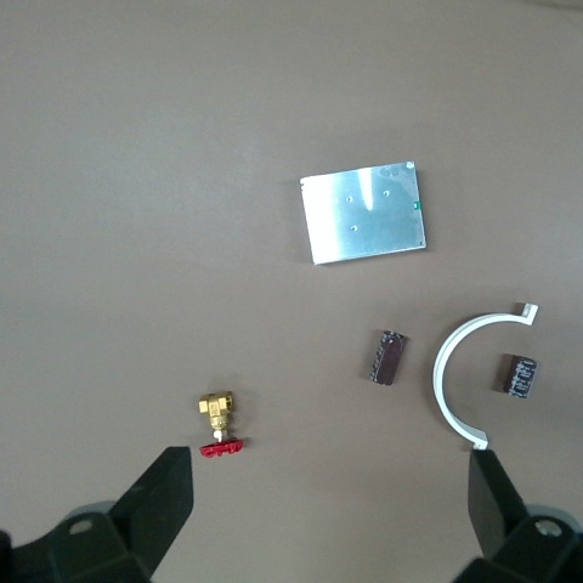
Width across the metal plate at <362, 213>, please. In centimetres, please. 12.8 centimetres
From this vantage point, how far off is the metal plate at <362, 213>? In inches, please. 21.1 inches
